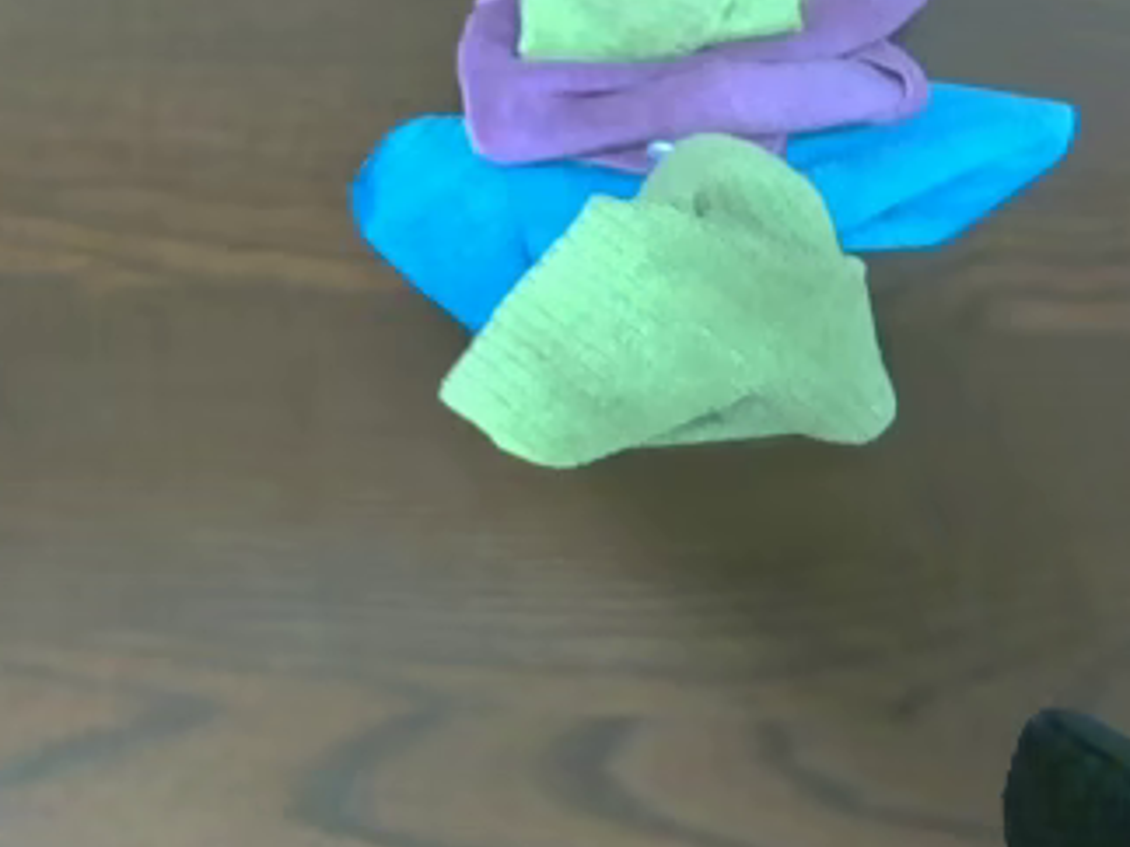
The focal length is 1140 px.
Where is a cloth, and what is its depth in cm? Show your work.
Pixel: (680, 334)
Opposite edges: (499, 311), (865, 283)
Size in the image = √((865 − 499)² + (311 − 283)²) = 367 px
Physical size ≈ 13.5 cm
Depth = focal length × physical size / size in the image = 1140 × 13.5 / 367 = 41.9 cm
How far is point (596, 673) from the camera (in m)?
0.434
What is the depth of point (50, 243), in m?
0.500
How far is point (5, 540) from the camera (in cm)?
43.9
